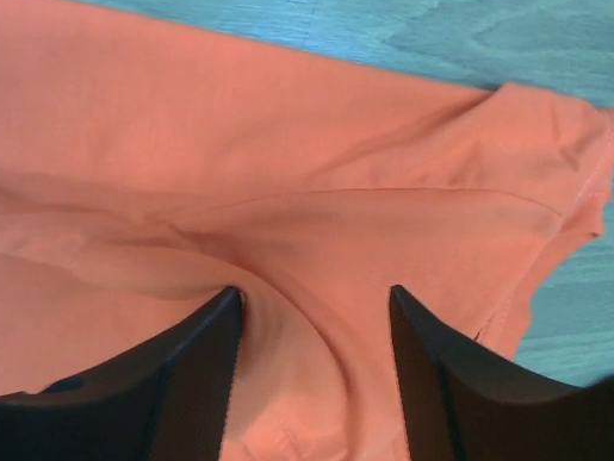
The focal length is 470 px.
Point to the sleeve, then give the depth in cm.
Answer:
(566, 161), 19.7 cm

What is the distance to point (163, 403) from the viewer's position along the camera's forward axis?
86 mm

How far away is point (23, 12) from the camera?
15.3 centimetres

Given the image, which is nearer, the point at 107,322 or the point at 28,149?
the point at 28,149

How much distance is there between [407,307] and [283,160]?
0.085 meters

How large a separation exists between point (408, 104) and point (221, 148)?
7.7 centimetres

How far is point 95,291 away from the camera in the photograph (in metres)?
0.179

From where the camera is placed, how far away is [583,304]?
0.824ft

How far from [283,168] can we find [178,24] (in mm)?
62

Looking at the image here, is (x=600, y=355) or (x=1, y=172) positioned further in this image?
(x=600, y=355)

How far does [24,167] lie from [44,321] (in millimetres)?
57

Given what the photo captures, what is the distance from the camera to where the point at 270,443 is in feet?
0.691

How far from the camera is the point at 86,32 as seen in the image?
0.521ft

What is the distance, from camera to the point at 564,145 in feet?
0.659

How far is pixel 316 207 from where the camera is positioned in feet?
0.618

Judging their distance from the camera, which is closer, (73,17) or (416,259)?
(73,17)

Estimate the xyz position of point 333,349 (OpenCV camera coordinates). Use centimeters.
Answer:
(1.2, 5.2, 20.5)

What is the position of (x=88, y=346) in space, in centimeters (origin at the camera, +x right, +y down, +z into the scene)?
(-8.4, 4.5, 18.4)
